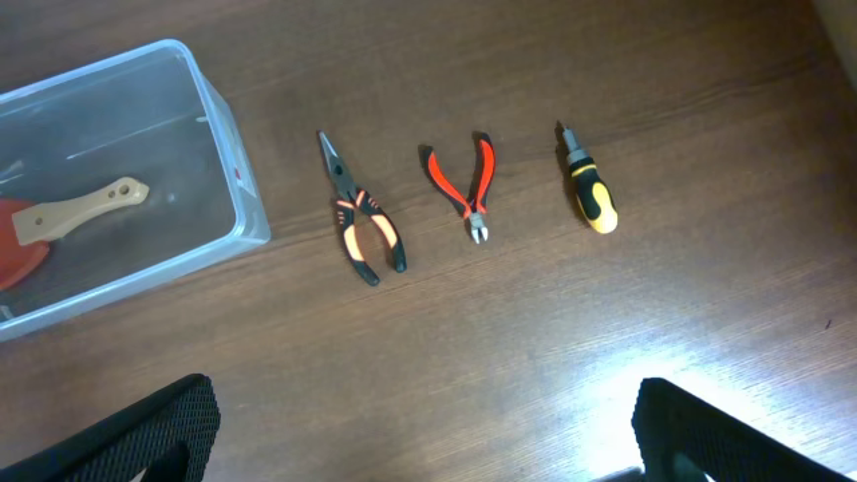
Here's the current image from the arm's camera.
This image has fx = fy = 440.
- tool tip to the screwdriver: 38 centimetres
